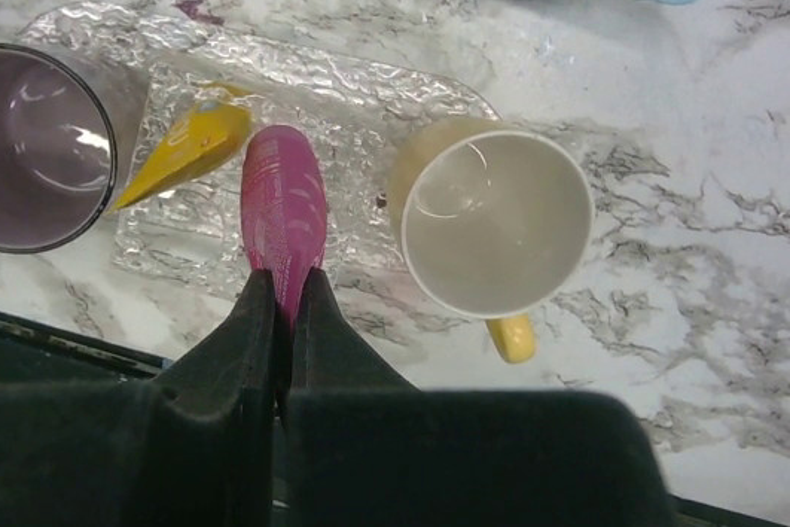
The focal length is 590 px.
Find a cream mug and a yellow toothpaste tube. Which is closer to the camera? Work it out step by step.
Cream mug: at (491, 221), depth ≈ 31.6 cm
Yellow toothpaste tube: at (183, 151), depth ≈ 20.2 cm
Comparison: 20.2 < 31.6
Closer to the camera: yellow toothpaste tube
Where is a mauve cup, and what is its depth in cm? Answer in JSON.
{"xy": [9, 151], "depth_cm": 31.0}
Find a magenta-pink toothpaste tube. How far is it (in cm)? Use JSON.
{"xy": [281, 210], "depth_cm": 15.8}
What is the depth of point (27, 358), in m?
0.37
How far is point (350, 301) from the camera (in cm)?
36.0
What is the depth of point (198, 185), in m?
0.34
